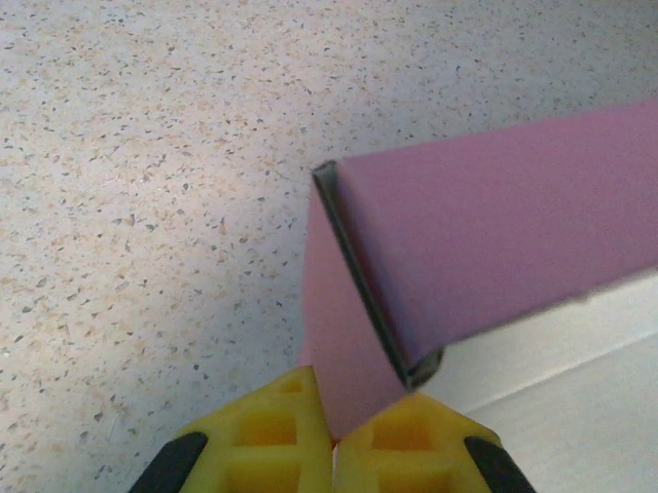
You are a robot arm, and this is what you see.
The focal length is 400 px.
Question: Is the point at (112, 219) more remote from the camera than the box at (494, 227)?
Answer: yes

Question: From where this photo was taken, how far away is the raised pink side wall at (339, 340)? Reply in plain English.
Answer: The raised pink side wall at (339, 340) sits about 6.7 cm away.

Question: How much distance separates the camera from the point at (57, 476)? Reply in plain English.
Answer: It's about 13.4 cm away.

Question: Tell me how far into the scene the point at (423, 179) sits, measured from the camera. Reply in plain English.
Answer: Its depth is about 6.5 cm.

